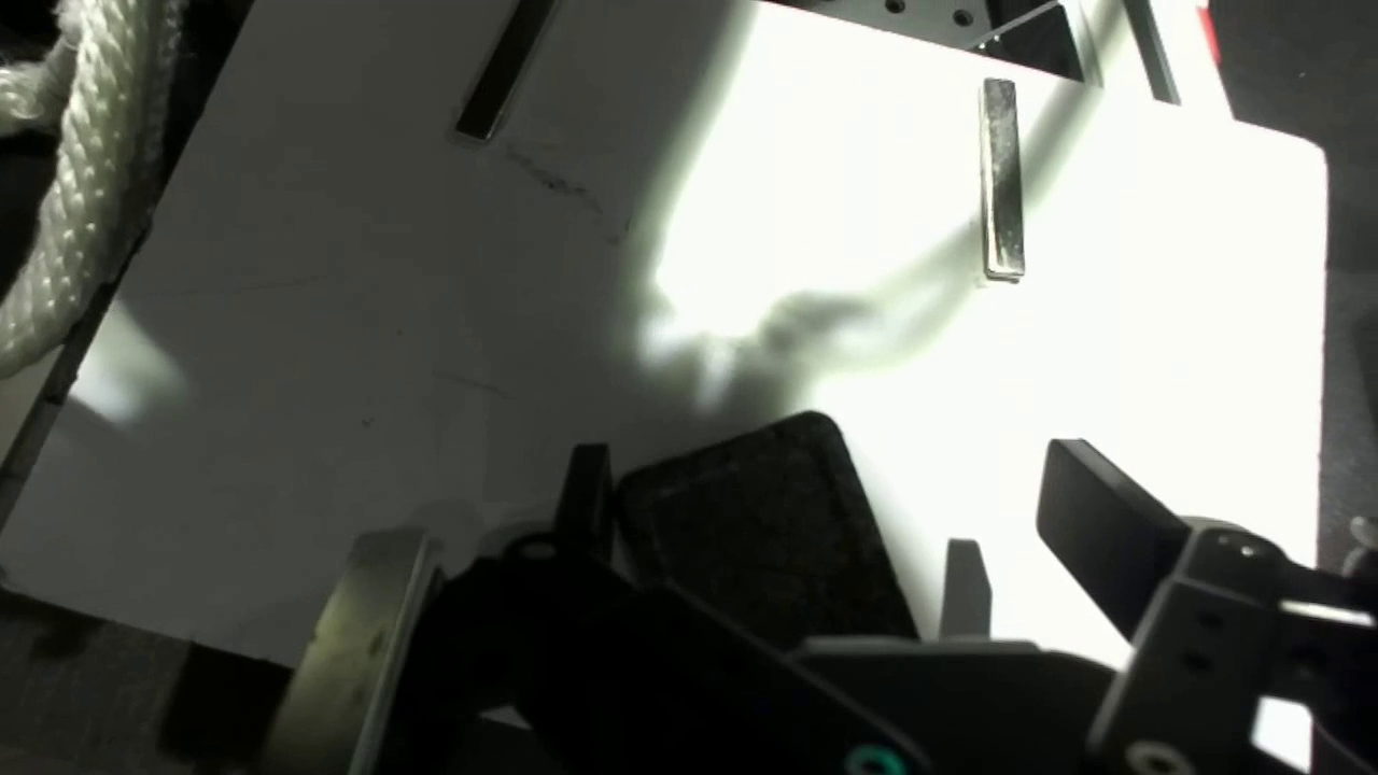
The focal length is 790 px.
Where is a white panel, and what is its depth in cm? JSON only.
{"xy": [323, 356], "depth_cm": 18.9}
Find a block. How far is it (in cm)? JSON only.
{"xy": [775, 550], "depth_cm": 17.6}
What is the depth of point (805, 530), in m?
0.178
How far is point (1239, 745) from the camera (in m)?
0.071
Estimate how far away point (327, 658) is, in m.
0.090
